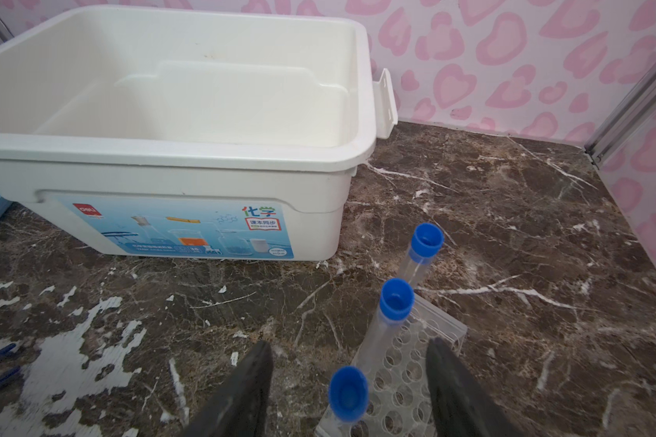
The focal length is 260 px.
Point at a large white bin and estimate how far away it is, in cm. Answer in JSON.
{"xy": [180, 132], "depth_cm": 39.2}
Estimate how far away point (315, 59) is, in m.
0.326
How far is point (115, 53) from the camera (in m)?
0.313
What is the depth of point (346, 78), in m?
0.332
